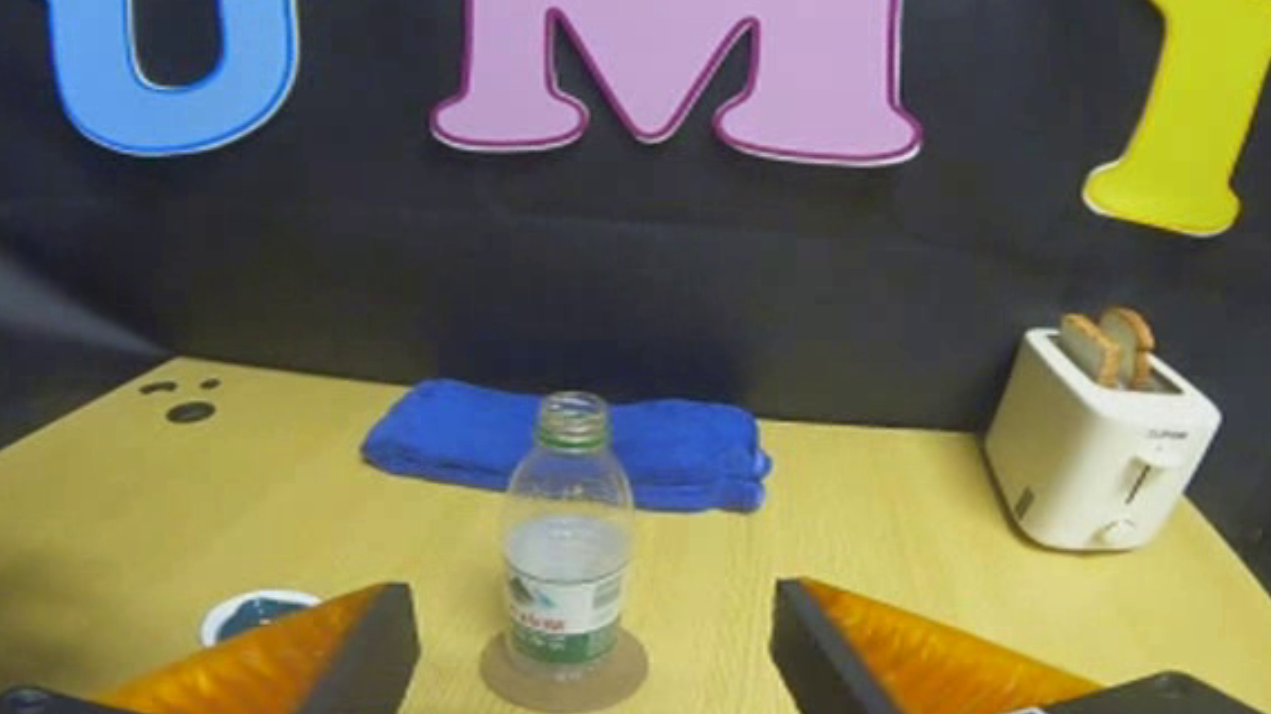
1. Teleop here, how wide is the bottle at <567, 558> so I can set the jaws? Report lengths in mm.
It's about 59 mm across.
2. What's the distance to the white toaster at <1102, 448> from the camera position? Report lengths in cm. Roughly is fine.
Maybe 44 cm.
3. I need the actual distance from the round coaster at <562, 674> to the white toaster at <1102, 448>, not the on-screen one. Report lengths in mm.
It's about 432 mm.
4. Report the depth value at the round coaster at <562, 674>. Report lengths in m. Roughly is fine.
0.37 m from the camera.
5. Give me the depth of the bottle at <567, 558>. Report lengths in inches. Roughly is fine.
The camera is 12 in from the bottle at <567, 558>.
